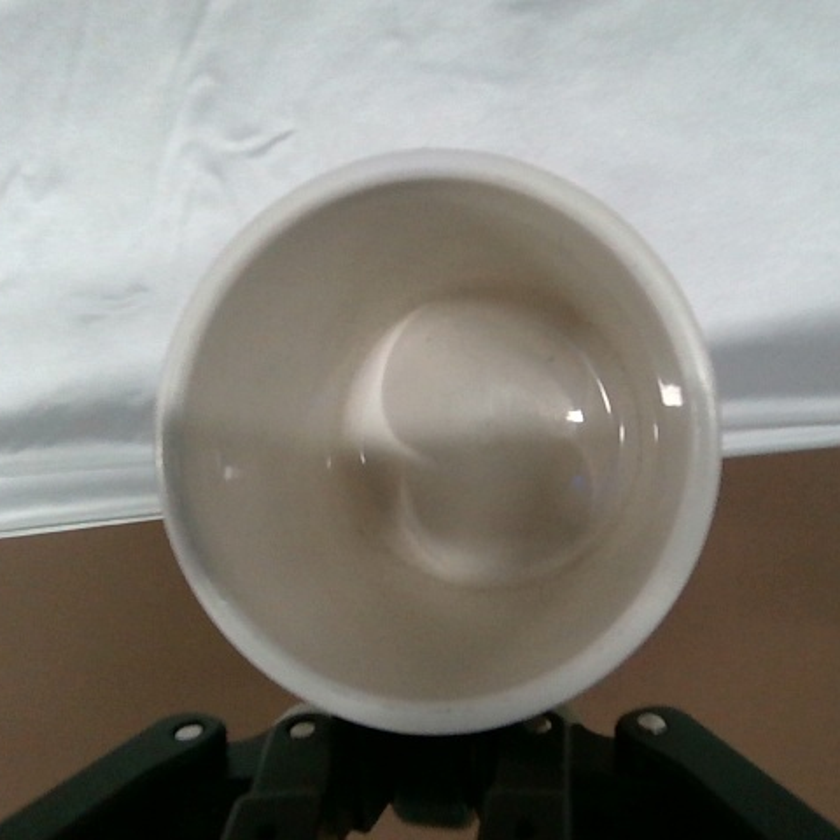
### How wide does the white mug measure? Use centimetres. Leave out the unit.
9.3

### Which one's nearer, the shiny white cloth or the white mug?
white mug

